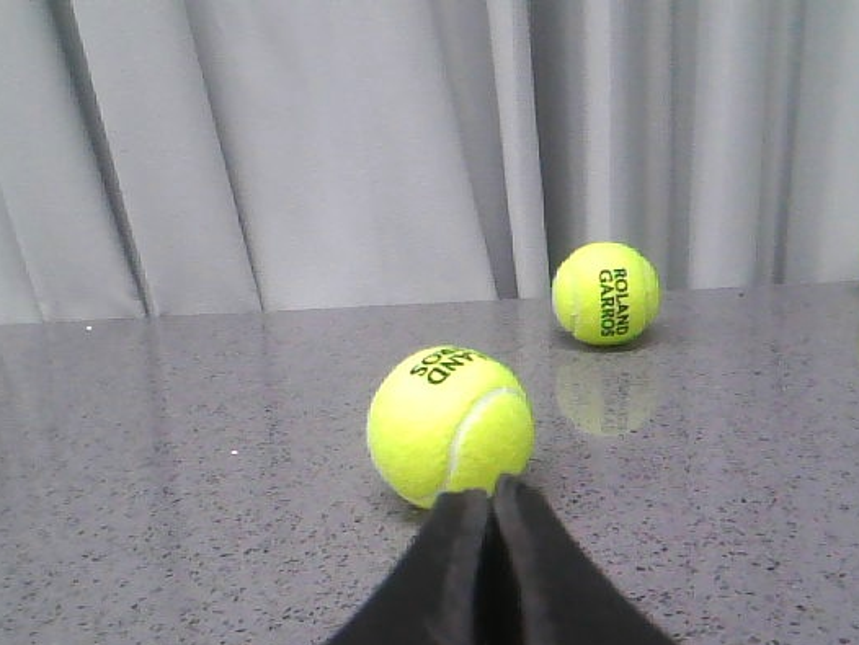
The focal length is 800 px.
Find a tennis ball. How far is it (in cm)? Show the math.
Pixel: (448, 417)
Edges: (368, 442), (528, 402)
Size in the image = √((528 - 368)² + (442 - 402)²) = 165 px
Actual size ≈ 6.6 cm
Depth = focal length × actual size / size in the image = 800 × 6.6 / 165 = 32.0 cm
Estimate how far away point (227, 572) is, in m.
0.30
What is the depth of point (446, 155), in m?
0.62
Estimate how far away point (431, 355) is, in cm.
32.6
